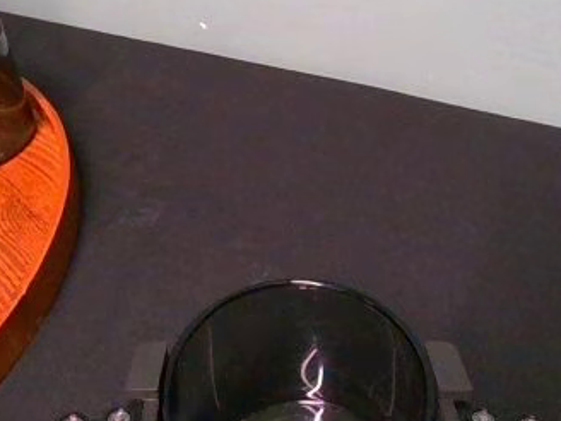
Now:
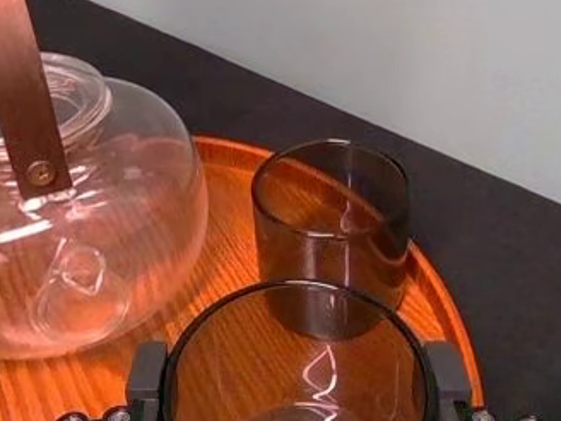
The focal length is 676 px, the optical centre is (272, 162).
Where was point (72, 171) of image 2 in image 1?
out of view
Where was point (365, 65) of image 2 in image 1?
out of view
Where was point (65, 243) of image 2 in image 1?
out of view
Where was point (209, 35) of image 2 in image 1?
out of view
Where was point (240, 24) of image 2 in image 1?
out of view
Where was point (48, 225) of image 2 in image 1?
out of view
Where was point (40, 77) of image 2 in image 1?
out of view
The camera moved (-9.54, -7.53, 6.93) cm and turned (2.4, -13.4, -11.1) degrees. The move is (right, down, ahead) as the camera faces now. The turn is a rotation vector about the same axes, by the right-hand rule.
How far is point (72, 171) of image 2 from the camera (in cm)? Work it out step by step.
Match in image 1: out of view, so can't triangulate
Depth ~ 25.9 cm
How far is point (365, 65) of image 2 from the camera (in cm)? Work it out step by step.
Match in image 1: out of view, so can't triangulate
Depth ~ 43.7 cm
